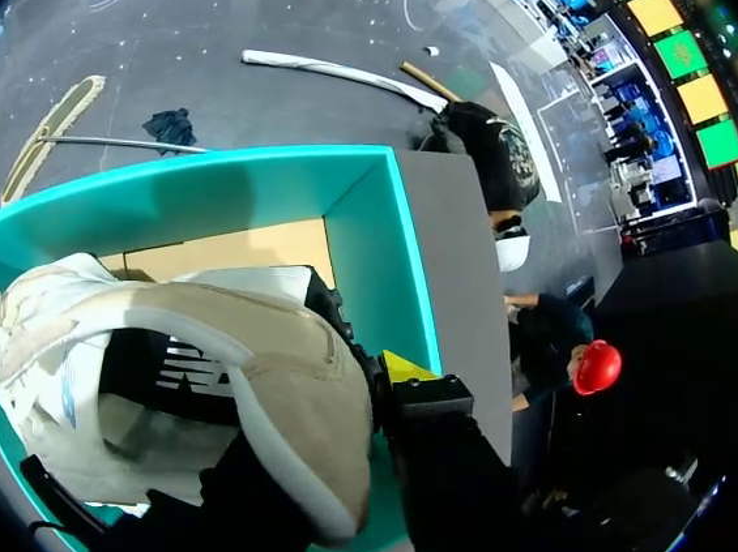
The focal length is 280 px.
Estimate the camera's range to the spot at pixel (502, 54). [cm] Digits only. 224.2
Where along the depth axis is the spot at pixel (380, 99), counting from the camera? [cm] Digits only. 131.0
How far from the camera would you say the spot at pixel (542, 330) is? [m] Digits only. 1.257
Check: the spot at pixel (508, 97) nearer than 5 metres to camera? yes
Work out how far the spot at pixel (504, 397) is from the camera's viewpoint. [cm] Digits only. 41.1
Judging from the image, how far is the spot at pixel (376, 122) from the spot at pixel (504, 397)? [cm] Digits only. 135.5
